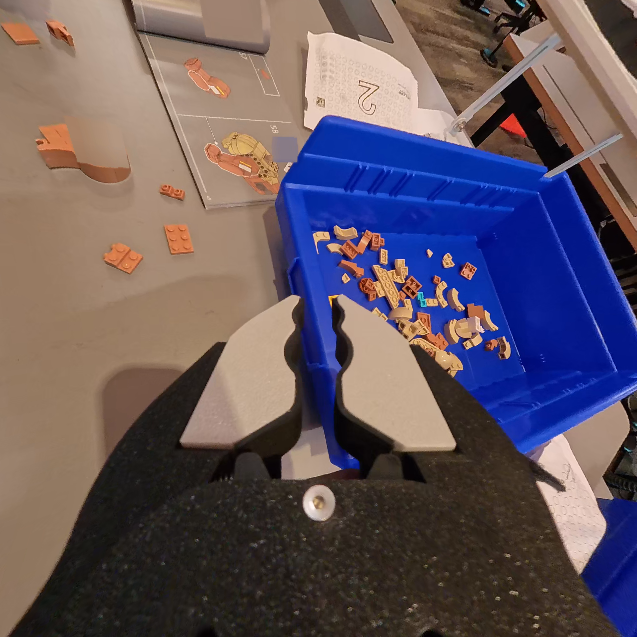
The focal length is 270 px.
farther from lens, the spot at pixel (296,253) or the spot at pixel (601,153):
the spot at pixel (601,153)
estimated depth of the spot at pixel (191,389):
7.6 centimetres
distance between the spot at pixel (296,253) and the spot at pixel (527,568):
17.9 centimetres
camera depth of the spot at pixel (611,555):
26.2 centimetres
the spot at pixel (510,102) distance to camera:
129.3 centimetres
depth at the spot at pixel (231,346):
9.3 centimetres
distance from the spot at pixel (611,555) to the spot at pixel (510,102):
176.3 centimetres
